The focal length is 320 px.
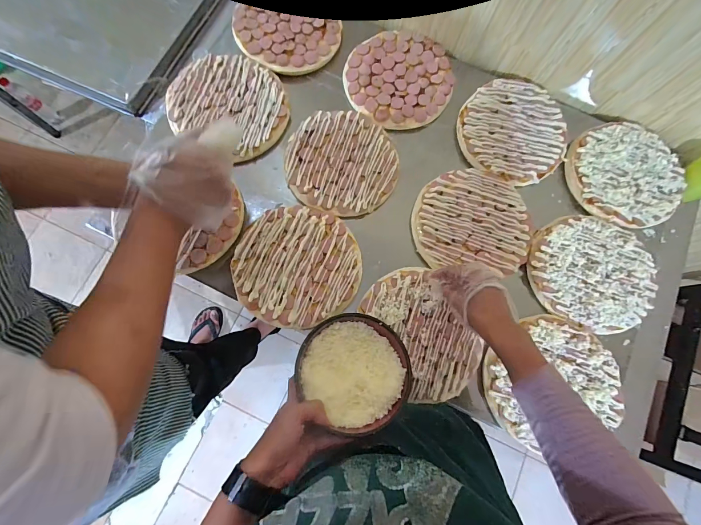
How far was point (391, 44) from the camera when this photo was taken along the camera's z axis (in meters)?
0.61

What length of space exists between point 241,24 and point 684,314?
4.337 feet

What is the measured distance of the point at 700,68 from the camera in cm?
48.5

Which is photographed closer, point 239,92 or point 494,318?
point 494,318

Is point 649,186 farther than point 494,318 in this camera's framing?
Yes

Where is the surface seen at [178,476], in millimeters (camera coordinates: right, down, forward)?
(-614, 765, 1157)

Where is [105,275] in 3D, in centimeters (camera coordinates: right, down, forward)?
(-21.9, 1.2, 29.0)

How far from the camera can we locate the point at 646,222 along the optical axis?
548 millimetres

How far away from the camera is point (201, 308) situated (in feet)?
4.24

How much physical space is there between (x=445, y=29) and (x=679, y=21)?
13.24 inches

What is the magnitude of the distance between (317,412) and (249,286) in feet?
0.74

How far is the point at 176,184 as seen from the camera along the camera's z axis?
13.54 inches

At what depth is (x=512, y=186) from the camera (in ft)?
1.88

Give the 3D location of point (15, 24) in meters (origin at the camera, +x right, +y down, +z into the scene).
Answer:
(-0.685, -0.486, 0.661)

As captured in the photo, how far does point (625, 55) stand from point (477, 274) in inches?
16.44

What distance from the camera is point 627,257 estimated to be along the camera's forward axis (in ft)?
1.76

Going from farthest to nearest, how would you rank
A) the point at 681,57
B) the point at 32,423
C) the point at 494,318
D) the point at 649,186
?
the point at 649,186, the point at 681,57, the point at 494,318, the point at 32,423

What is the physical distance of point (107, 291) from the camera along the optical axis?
0.27 meters

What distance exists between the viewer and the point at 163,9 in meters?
0.65

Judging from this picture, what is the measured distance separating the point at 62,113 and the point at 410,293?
1.81 meters

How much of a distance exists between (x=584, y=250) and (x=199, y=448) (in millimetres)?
1341

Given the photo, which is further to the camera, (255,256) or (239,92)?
(239,92)

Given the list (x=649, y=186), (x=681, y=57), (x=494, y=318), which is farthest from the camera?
(x=649, y=186)
